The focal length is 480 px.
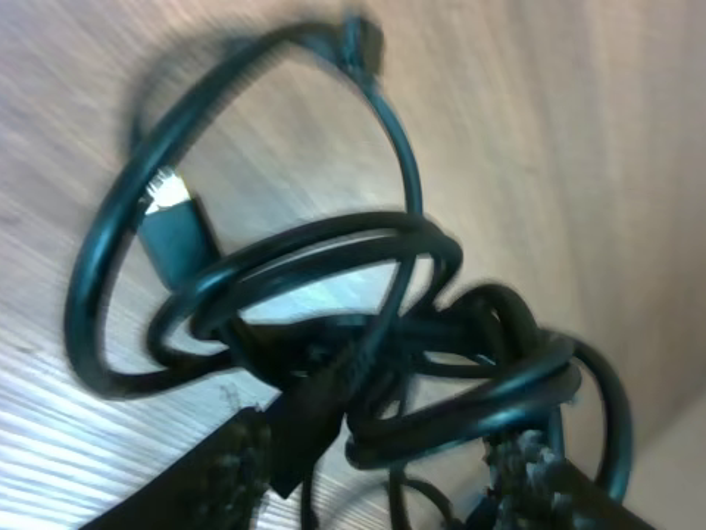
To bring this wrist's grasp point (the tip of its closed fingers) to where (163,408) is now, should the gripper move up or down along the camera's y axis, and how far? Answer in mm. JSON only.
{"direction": "down", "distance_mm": 47}

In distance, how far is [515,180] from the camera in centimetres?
31.3

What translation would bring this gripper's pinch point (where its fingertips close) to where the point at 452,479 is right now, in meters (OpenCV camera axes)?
(0.099, 0.190, 0.396)

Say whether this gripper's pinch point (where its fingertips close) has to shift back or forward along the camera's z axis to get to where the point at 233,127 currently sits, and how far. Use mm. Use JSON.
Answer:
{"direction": "forward", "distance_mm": 121}

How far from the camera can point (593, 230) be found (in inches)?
15.12

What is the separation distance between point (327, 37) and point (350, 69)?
0.02 meters

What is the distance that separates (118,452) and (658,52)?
1.408 ft

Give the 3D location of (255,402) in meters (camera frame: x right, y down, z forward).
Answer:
(-0.062, 0.087, 0.307)

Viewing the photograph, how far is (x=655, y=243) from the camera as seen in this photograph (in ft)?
1.46

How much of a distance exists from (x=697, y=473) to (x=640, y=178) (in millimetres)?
649

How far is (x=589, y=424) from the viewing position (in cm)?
59.7

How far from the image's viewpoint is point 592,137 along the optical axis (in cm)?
32.7

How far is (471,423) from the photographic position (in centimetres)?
8.7

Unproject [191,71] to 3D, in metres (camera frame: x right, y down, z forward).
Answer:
(-0.065, -0.078, 0.197)

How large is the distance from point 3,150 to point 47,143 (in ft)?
0.05

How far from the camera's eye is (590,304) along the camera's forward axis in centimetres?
44.5

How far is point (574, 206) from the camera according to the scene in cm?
35.7

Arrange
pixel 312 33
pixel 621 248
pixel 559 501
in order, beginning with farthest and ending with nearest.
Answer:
pixel 621 248 > pixel 312 33 > pixel 559 501

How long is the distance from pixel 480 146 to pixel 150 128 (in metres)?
0.18

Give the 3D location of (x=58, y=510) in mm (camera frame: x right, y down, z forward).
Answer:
(-166, 139, 278)

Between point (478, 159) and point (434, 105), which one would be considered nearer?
point (434, 105)

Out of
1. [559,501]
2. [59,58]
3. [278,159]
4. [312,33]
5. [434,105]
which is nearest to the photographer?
[559,501]

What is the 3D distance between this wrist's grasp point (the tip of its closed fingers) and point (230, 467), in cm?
3.1

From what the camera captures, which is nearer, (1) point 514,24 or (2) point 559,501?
(2) point 559,501

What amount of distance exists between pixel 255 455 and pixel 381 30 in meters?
0.20

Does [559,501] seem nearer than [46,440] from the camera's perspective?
Yes

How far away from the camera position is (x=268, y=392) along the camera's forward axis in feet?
1.00
